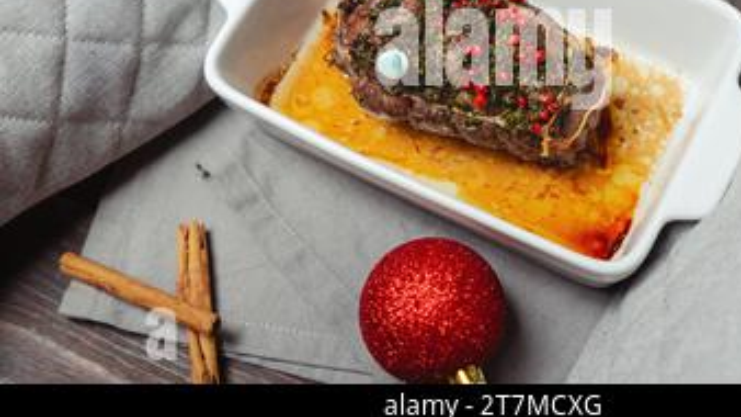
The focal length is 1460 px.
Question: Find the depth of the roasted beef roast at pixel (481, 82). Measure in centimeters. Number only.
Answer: 63.4

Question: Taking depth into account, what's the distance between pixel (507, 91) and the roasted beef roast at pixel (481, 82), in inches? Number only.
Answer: 0.5

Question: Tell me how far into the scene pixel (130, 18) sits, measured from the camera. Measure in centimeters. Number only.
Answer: 65.4

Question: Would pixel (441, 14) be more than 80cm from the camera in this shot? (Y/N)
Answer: N

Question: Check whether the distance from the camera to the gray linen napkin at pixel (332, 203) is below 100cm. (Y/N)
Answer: Y

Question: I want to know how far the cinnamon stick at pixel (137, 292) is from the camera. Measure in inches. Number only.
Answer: 25.1

